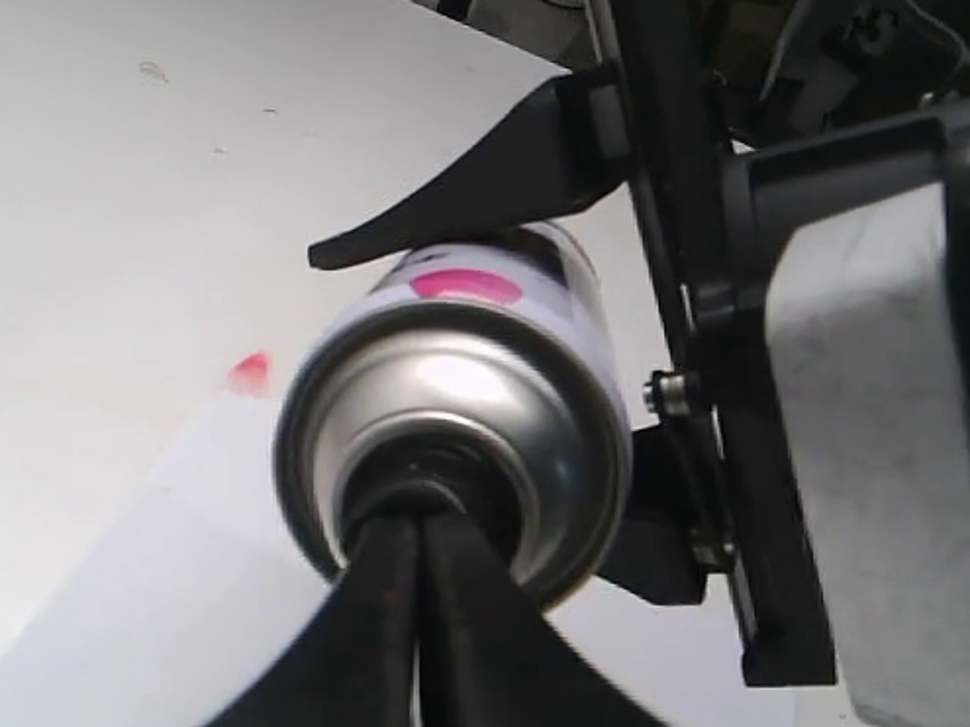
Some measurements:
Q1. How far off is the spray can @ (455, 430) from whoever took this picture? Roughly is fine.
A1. 14cm

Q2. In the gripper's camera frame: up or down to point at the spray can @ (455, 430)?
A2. Up

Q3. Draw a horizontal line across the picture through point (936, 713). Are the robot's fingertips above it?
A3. Yes

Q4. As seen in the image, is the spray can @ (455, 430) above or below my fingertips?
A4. Above

